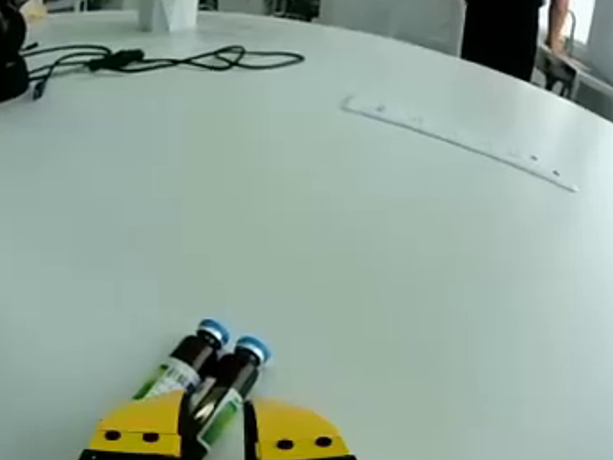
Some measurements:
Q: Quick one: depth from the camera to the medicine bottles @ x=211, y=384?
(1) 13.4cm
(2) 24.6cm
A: (1) 13.4cm
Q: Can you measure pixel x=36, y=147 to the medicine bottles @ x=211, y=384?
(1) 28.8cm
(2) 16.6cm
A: (1) 28.8cm
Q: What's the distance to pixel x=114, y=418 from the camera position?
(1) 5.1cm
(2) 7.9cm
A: (2) 7.9cm
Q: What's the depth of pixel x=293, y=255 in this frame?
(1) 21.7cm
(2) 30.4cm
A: (1) 21.7cm
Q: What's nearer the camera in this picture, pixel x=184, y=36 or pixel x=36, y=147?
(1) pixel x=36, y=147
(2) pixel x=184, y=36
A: (1) pixel x=36, y=147
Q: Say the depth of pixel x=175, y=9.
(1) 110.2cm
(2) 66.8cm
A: (2) 66.8cm
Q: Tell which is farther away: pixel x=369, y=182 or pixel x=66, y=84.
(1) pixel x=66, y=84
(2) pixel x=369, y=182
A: (1) pixel x=66, y=84
